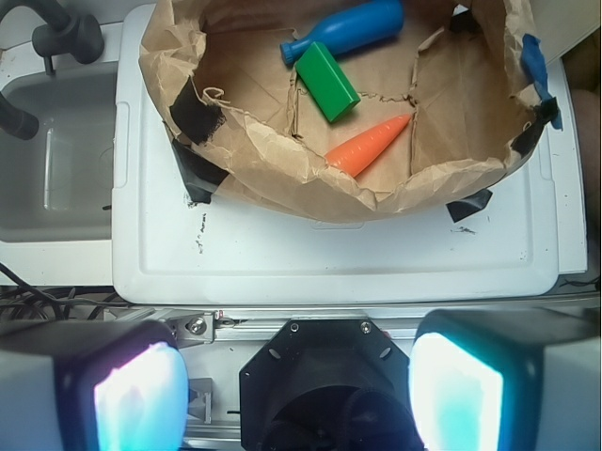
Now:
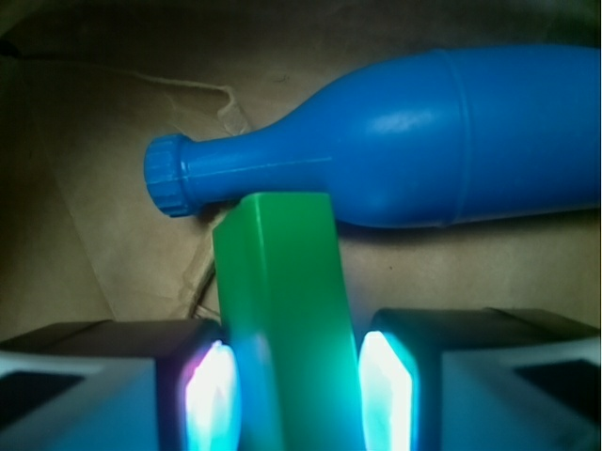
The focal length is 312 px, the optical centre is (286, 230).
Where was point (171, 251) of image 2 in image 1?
[283, 77]
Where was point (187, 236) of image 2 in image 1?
[287, 72]
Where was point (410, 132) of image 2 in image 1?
[336, 28]
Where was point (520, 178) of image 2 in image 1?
[359, 33]
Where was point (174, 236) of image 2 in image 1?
[283, 73]
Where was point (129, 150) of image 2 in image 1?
[262, 54]
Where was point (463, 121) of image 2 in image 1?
[344, 24]
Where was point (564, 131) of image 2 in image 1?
[364, 22]
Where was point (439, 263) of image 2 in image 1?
[352, 65]
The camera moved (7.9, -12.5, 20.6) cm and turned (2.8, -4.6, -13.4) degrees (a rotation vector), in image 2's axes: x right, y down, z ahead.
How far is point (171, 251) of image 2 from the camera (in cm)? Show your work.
In image 1: (283, 77)
Lens distortion: small
Corrected for the turn = (283, 77) rotated by (-2.8, 4.6, 13.4) degrees = (341, 101)
Shift in x = 341 - 171 = 170 px
Pixels from centre = 341 - 286 = 55 px
Depth = (focal length × move right - pixels from centre × move ahead) / shift = (312 × 7.9 - 55 × 20.6) / 170 = (2464.8 - 1133) / 170 = 1331.8 / 170 = 7.8 cm
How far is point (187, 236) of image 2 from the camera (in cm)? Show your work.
In image 1: (287, 72)
Lens distortion: small
Corrected for the turn = (287, 72) rotated by (-2.8, 4.6, 13.4) degrees = (346, 97)
Shift in x = 346 - 187 = 159 px
Pixels from centre = 346 - 286 = 60 px
Depth = (focal length × move right - pixels from centre × move ahead) / shift = (312 × 7.9 - 60 × 20.6) / 159 = (2464.8 - 1236) / 159 = 1228.8 / 159 = 7.7 cm
